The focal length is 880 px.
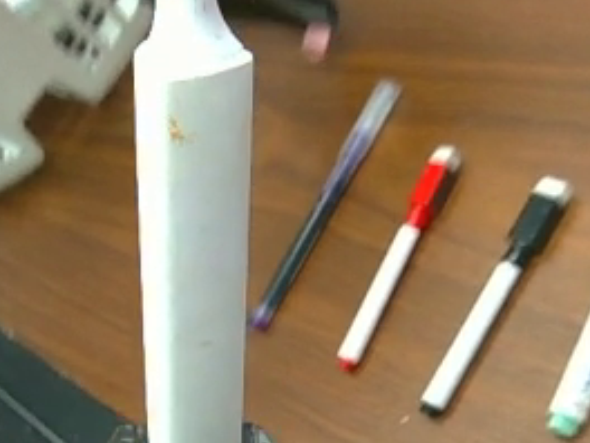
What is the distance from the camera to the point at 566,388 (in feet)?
1.111

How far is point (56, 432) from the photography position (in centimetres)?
49.0

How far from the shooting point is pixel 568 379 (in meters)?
0.340

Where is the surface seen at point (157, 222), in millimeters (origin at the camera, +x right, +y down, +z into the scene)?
(-15, 0, 97)

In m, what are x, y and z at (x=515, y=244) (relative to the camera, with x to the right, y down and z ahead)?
(0.091, 0.011, 0.378)

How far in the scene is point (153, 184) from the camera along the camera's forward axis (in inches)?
3.74

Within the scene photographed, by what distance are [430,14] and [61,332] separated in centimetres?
27.8

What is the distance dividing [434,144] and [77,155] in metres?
0.270

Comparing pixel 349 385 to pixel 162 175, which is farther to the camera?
pixel 349 385

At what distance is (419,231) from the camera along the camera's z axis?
0.412 m

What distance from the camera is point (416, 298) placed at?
1.322 feet

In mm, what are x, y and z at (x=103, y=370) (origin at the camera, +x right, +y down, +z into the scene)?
(-110, 85, 492)

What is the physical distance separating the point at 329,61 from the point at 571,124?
0.497 ft

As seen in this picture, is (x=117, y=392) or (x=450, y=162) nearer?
(x=450, y=162)

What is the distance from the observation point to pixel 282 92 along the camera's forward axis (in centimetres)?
51.6

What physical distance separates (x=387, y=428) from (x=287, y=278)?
99 mm

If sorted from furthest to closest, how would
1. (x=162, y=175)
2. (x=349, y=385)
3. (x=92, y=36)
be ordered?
(x=92, y=36)
(x=349, y=385)
(x=162, y=175)

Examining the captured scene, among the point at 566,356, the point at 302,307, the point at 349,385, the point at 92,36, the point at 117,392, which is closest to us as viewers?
the point at 566,356

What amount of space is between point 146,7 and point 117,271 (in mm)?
184

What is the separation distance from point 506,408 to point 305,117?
209 mm

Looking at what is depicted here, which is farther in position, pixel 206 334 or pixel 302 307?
pixel 302 307

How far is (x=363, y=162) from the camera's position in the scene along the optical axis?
0.459m

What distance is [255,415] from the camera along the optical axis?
1.380ft
